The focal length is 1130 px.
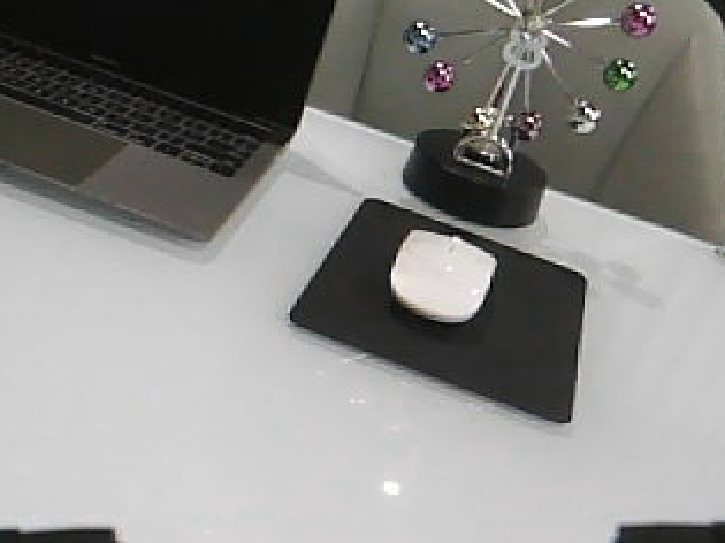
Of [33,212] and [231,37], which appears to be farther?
[231,37]

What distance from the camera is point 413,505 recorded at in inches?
19.85

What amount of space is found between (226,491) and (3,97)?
37.7 centimetres

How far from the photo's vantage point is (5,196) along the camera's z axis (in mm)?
646

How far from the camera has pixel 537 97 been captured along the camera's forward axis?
107.0 centimetres

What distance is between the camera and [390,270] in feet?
2.300

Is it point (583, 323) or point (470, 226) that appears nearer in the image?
point (583, 323)

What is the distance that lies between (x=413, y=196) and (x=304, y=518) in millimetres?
390

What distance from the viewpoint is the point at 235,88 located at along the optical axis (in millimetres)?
834

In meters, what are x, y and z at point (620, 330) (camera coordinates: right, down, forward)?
(0.165, 0.038, 0.728)

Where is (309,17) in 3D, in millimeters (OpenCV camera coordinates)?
(-38, -181, 813)

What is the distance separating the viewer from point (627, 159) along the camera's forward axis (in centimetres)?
102.5

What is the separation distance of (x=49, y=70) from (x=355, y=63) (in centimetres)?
34.0

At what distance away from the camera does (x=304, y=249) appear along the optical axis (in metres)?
0.699

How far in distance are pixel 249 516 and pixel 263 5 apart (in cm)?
45.5

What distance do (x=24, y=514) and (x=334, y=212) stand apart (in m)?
0.372

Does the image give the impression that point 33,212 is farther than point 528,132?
No

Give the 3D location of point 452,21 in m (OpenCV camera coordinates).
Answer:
(0.085, -0.236, 1.081)

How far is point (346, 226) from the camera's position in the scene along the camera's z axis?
0.739 m

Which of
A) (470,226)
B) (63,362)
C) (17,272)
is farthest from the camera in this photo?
(470,226)

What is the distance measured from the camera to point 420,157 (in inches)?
32.44

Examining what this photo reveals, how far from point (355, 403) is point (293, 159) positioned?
0.983 feet

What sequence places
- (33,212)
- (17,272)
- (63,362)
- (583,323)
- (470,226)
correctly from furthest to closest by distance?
(470,226) > (583,323) > (33,212) > (17,272) > (63,362)
